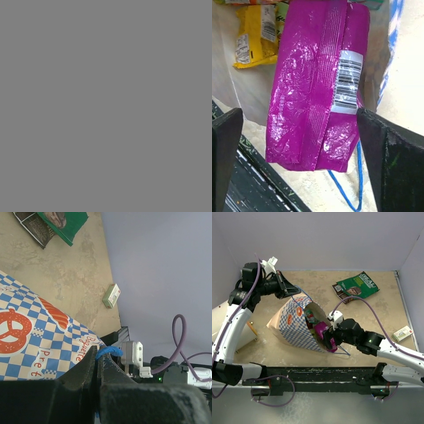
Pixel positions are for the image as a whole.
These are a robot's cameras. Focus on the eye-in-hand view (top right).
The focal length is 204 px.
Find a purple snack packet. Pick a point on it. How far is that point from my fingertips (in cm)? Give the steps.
Where the fingertips would meet: pixel (299, 112), depth ~ 15.0 cm
Purple snack packet: pixel (313, 93), depth ~ 15.5 cm
Ahead = object depth - fingertip depth = 15.5 - 15.0 = 0.5 cm
Right of the fingertips ~ 1.0 cm
Down from the fingertips ~ -1.4 cm
Straight-line distance = sqrt(ahead**2 + right**2 + down**2) = sqrt(0.5**2 + 1.0**2 + (-1.4)**2) = 1.8 cm
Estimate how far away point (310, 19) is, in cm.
15.3
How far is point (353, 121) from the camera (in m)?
0.157
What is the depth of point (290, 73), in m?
0.156
